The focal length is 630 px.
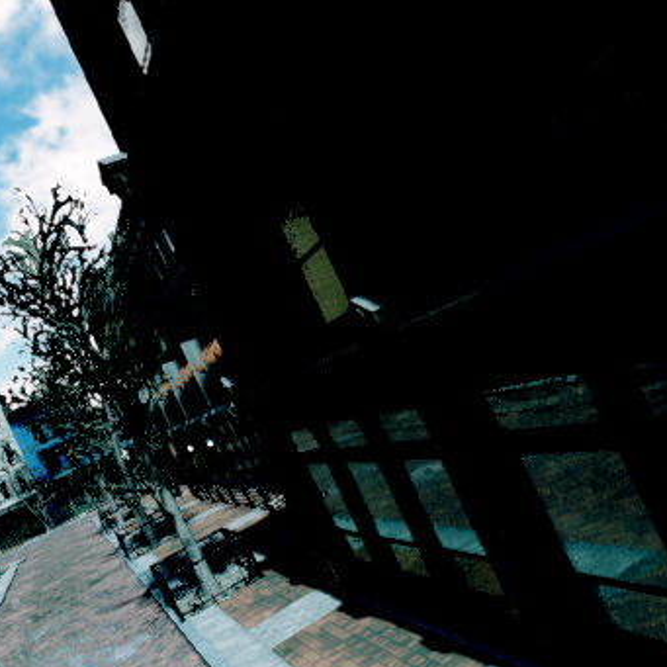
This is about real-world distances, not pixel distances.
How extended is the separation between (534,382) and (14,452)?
54.7 m

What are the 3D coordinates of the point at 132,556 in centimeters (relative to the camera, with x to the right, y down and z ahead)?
(-771, 855, 2246)

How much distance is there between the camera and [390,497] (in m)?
8.18

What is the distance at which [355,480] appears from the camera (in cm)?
887

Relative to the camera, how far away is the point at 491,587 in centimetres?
713

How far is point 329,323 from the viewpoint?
8001 mm

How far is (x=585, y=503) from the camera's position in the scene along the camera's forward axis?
537 centimetres

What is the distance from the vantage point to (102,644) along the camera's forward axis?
13.8 m

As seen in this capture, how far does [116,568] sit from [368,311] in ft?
67.9

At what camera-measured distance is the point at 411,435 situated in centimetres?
715

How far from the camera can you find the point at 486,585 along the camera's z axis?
7.22m

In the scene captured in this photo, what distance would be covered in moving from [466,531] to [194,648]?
693cm

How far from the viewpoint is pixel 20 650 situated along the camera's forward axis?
16372 mm

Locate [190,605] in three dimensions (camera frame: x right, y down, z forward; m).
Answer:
(-3.07, 5.84, 12.71)

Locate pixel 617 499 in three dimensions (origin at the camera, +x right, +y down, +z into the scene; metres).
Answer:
(2.11, 1.29, 5.08)

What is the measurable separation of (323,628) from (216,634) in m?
2.69
